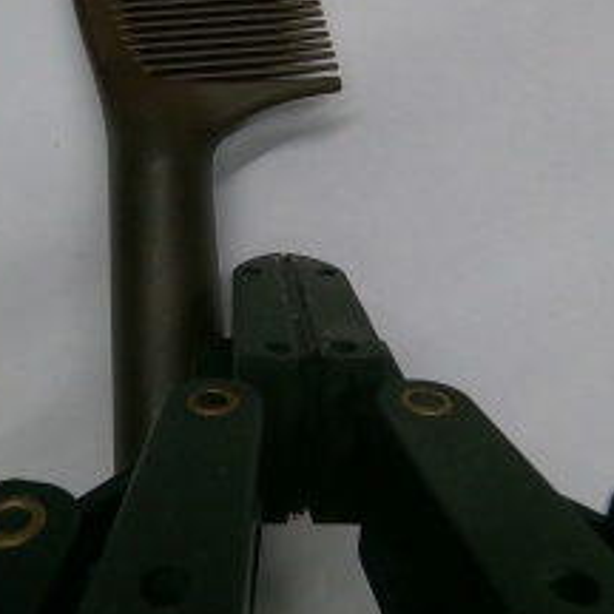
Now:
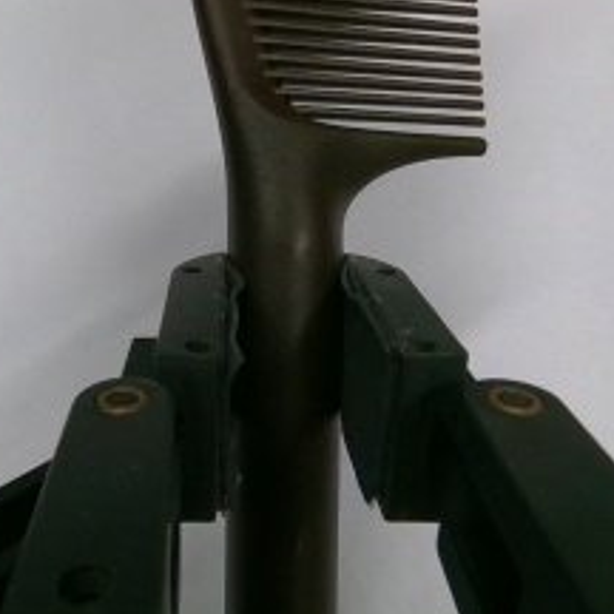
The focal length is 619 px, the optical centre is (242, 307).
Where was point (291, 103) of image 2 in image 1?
moved
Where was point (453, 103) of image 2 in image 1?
moved
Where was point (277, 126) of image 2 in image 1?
moved
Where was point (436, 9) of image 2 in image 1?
out of view
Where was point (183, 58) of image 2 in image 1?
out of view
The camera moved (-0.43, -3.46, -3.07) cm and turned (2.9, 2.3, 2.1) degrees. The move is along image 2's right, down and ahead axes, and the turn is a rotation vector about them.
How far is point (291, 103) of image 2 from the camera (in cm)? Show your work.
Same point in image 1: it moved, so can't triangulate
Depth by eye: about 10.4 cm
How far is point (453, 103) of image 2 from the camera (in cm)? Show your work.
Same point in image 1: it moved, so can't triangulate
Depth by eye: about 11.3 cm
